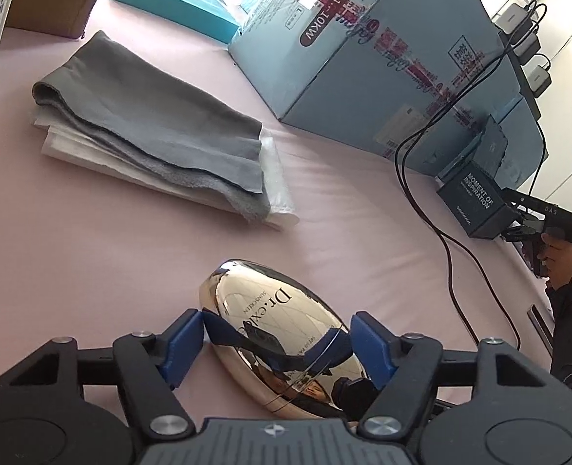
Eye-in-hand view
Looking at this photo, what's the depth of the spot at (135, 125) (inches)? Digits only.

8.2

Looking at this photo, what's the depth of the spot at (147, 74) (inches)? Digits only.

9.6

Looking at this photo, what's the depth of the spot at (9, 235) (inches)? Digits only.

5.1

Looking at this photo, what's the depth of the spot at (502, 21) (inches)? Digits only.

18.7

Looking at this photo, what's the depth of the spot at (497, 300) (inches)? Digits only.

19.6

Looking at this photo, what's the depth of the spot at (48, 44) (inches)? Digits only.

9.0

